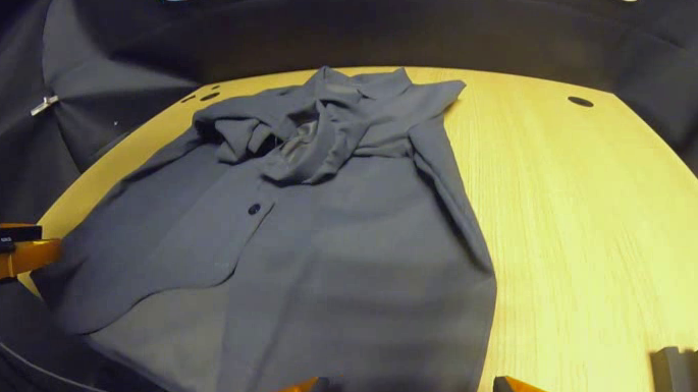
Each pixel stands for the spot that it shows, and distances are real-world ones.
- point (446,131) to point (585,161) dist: 0.188m.
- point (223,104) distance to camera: 0.433m.
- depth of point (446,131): 0.417m.
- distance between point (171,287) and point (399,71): 0.558m.
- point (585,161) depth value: 0.332m.
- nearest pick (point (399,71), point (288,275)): Point (288,275).
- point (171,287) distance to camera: 0.241m.
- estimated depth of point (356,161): 0.363m.
